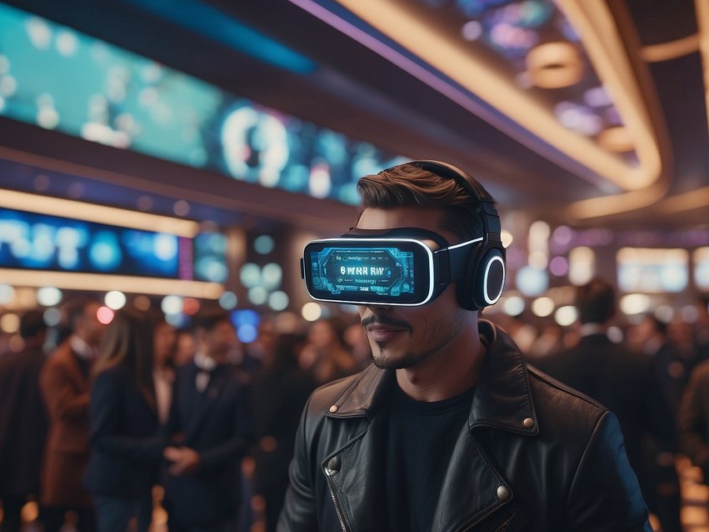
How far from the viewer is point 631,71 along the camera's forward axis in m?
6.55

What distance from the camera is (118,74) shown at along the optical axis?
5762 millimetres

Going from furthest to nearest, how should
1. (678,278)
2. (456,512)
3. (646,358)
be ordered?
(678,278), (646,358), (456,512)

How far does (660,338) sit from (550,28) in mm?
2939

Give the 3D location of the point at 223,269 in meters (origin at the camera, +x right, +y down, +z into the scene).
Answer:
(-2.23, 0.07, 11.09)

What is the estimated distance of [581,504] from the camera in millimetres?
1131

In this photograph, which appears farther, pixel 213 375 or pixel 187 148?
pixel 187 148

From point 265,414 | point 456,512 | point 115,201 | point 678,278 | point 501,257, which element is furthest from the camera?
point 678,278

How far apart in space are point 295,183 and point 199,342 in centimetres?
544

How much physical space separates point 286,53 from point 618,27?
108 inches

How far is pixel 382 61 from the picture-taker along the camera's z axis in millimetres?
5836

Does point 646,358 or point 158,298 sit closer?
point 646,358

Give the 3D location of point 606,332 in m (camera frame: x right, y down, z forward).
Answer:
(1.25, 0.33, 3.25)

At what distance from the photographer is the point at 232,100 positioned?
6805 millimetres

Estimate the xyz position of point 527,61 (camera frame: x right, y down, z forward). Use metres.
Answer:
(1.82, -2.14, 6.97)

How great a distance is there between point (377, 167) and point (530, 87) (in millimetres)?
2622

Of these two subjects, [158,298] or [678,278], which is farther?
[678,278]

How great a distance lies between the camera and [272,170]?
322 inches

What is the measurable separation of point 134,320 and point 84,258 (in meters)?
5.88

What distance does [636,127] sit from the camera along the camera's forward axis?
9.04 meters

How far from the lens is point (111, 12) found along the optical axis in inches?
194

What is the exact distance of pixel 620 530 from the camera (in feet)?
3.67

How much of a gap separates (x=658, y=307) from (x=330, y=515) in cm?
2338
